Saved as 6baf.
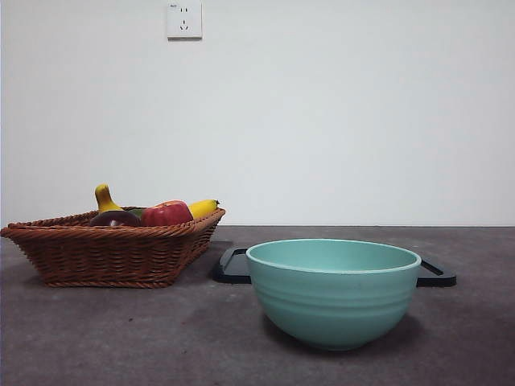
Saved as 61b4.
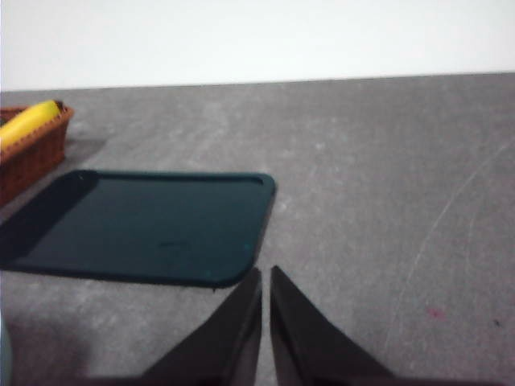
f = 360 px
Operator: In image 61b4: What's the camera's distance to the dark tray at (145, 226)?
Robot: 354mm
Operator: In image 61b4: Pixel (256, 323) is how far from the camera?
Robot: 100mm
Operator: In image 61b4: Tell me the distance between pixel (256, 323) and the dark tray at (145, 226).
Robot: 278mm
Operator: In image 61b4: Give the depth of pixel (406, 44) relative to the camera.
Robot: 636mm
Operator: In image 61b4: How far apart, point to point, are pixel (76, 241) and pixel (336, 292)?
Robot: 245mm
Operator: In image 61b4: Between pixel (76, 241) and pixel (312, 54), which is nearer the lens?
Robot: pixel (76, 241)
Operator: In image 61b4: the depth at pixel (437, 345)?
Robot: 228mm
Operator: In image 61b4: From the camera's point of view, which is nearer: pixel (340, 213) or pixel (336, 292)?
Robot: pixel (336, 292)
